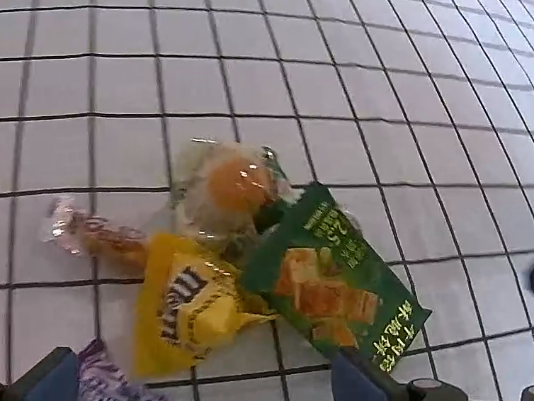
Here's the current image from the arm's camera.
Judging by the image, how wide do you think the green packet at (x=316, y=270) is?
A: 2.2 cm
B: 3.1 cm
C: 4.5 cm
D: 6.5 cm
C

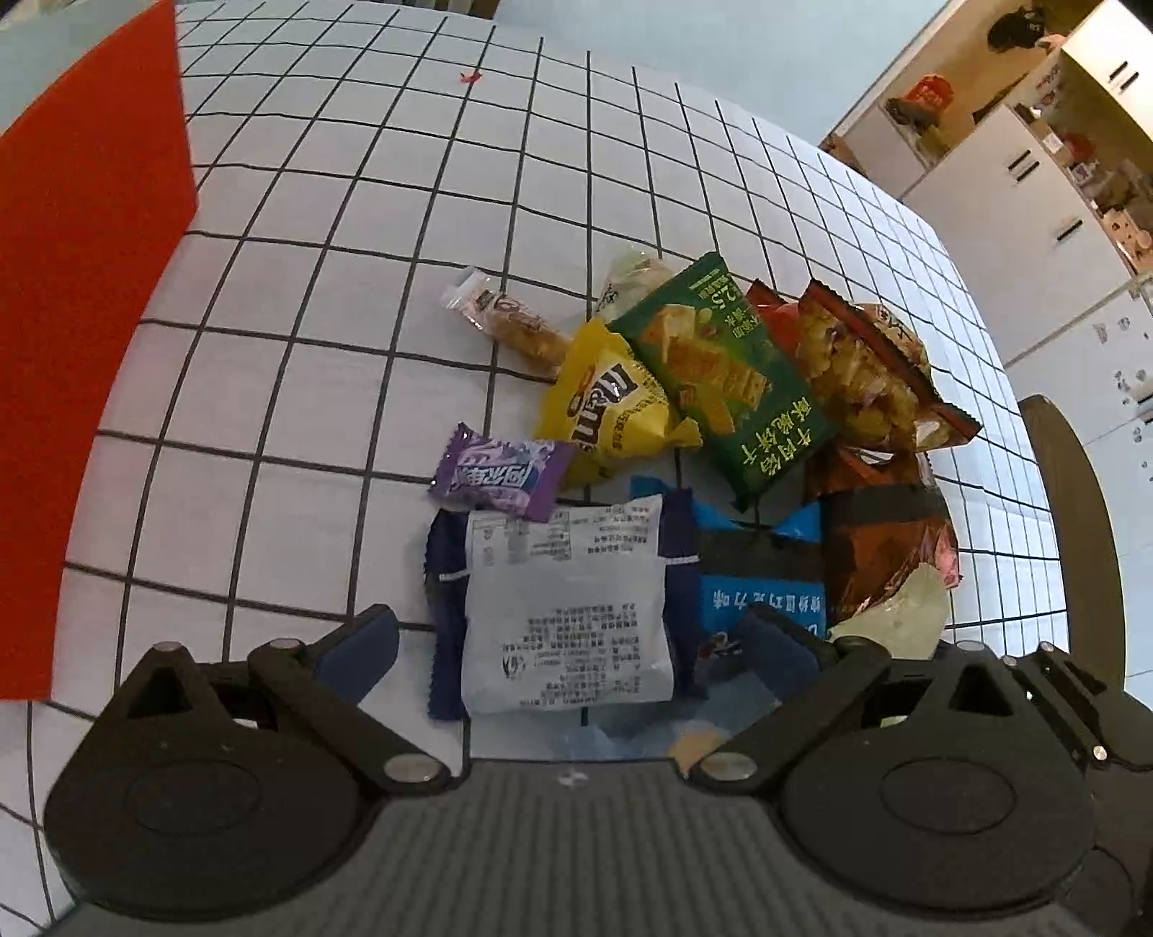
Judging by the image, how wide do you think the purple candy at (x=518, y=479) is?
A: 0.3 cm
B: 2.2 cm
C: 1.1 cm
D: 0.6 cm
B

